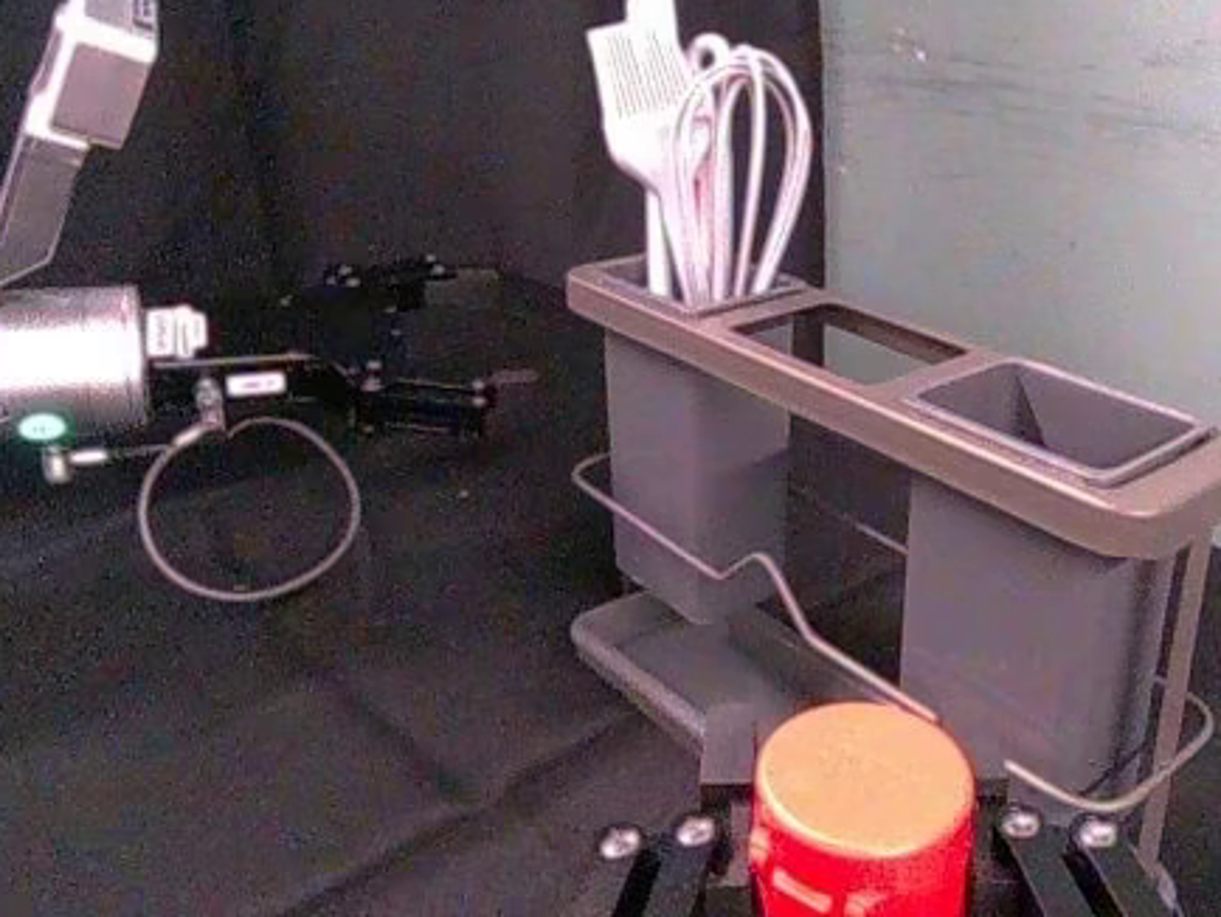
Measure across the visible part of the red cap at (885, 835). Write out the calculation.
Real size ≈ 2.6 cm
Edge pixels: (749, 835), (974, 835)
Apparent size = 974 − 749 = 225 px
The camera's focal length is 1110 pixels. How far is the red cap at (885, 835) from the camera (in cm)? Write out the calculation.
Depth = focal length × real size / apparent size = 1110 × 2.6 / 225 = 12.8 cm
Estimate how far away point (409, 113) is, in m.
0.90
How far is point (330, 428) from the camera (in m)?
0.63
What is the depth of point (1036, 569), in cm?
27.1
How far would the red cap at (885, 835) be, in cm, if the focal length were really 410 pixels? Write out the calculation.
Depth = focal length × real size / apparent size = 410 × 2.6 / 225 = 4.7 cm
